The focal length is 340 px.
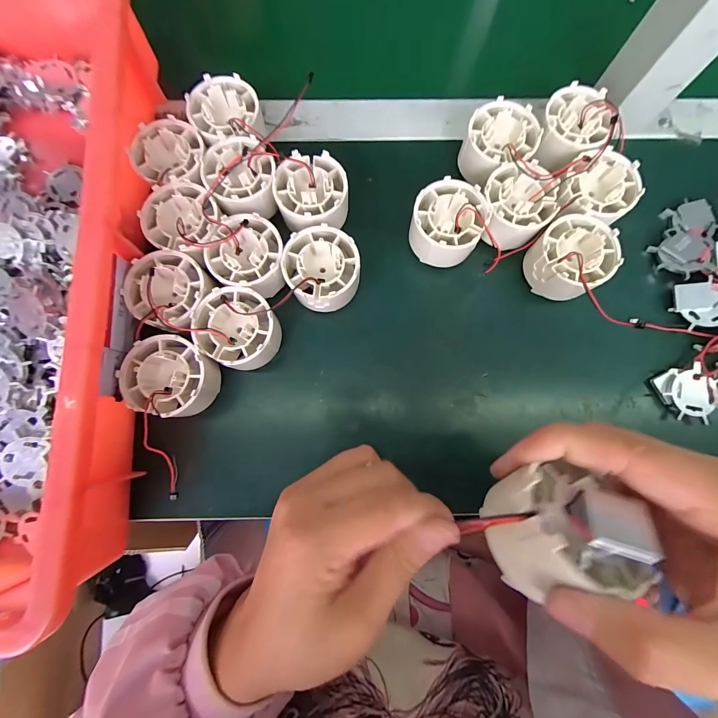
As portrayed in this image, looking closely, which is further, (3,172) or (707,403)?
(3,172)

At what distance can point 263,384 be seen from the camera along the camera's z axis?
0.842ft

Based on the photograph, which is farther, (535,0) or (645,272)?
(535,0)

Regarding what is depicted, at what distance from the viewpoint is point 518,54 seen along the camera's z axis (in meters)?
0.844

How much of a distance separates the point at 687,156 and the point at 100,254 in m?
0.451

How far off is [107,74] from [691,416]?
0.450 metres

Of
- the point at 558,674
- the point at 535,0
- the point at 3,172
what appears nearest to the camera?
the point at 558,674

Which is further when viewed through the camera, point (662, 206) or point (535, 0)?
point (535, 0)

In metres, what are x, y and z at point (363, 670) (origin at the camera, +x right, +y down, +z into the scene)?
(0.003, 0.201, 0.220)

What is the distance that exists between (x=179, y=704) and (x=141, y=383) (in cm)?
17.2

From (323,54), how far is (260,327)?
2.762ft

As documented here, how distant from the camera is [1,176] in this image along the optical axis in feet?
0.875

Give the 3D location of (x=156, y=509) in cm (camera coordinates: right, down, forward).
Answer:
(-13.8, 10.3, 23.2)

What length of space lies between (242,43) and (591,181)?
118.9 centimetres

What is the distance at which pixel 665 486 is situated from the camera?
0.382 feet

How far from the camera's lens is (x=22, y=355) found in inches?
9.22

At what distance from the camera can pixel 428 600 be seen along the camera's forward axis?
1.057 ft

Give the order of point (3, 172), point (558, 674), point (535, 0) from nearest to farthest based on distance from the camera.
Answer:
point (558, 674) < point (3, 172) < point (535, 0)

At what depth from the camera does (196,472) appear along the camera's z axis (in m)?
0.241

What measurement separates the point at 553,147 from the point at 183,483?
1.183 ft

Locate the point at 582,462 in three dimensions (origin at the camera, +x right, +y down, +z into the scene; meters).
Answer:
(0.085, 0.039, 0.130)

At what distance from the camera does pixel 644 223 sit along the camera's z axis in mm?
280

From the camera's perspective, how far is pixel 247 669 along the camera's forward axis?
0.152 m
